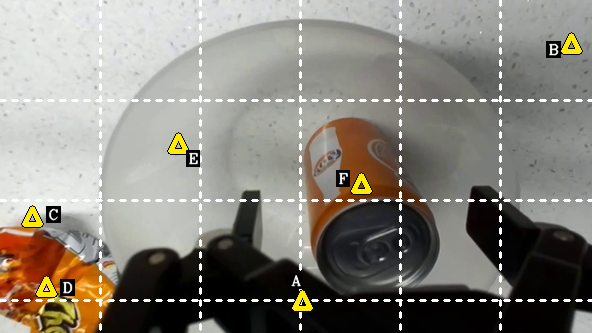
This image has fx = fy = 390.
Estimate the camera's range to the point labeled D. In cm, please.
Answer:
Approximately 27.5 cm.
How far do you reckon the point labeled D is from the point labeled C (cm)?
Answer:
Approximately 5.5 cm.
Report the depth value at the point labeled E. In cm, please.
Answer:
Approximately 22.8 cm.
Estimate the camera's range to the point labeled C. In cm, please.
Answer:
Approximately 29.1 cm.
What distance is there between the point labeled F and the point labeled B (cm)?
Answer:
Approximately 17.0 cm.
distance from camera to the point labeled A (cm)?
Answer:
Approximately 8.3 cm.
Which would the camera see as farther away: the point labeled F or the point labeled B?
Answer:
The point labeled B.
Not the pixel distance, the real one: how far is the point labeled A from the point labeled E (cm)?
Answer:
Approximately 16.7 cm.
